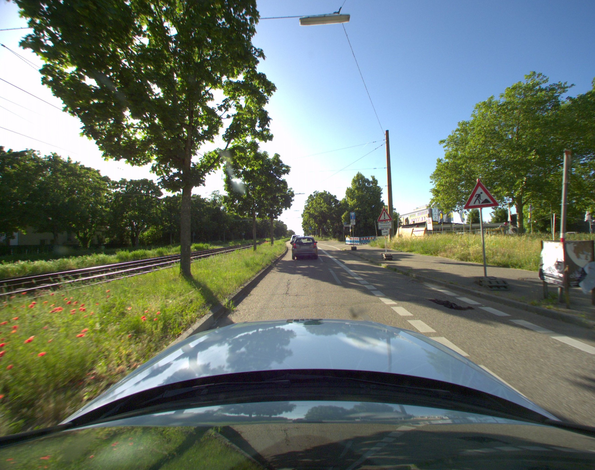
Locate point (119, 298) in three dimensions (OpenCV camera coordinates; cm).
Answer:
(-318, 111, 389)

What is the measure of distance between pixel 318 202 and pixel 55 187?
44068 millimetres

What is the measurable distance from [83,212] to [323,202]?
127ft

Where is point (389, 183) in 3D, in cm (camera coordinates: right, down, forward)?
(830, -474, 2109)

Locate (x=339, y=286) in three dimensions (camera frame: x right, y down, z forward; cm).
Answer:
(111, 155, 656)

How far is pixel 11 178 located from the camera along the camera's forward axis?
23719mm

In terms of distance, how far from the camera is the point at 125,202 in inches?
1339

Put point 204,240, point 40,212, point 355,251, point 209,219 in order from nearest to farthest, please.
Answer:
1. point 355,251
2. point 40,212
3. point 209,219
4. point 204,240

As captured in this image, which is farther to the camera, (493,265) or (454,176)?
(454,176)

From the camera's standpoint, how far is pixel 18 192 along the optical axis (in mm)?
23518

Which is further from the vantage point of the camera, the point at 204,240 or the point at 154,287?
the point at 204,240

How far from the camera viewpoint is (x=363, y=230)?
41723 mm

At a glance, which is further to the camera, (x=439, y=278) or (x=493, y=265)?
(x=493, y=265)

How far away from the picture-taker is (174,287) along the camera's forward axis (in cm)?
550

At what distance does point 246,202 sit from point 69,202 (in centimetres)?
2464

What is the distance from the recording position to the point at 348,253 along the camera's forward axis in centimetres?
1894

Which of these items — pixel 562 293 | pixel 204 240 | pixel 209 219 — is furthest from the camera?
pixel 204 240

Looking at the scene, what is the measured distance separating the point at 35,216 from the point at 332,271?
35192mm

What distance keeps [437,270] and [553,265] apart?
12.9ft

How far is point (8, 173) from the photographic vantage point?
23660 millimetres

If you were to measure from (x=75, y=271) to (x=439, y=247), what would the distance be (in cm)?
1907

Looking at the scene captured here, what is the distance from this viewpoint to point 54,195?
23777 millimetres

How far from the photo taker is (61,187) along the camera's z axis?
25.6 metres
